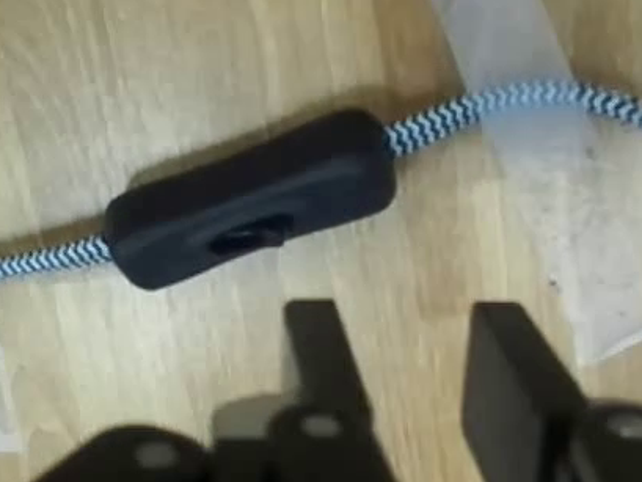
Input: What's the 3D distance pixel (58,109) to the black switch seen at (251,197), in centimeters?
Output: 5.2 cm
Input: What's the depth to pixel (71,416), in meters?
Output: 0.267 m
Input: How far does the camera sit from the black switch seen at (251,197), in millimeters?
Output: 219 mm
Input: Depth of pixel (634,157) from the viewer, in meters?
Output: 0.231 m
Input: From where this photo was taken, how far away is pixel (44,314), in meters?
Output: 0.257 m
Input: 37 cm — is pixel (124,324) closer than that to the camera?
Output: Yes
